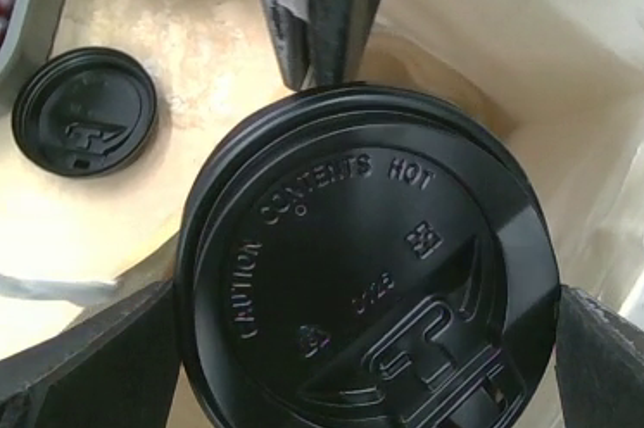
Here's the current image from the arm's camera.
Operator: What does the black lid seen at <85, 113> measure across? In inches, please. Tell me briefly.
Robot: The physical width of the black lid seen at <85, 113> comes out to 3.7 inches.
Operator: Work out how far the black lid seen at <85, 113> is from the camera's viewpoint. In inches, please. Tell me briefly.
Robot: The black lid seen at <85, 113> is at a depth of 17.5 inches.
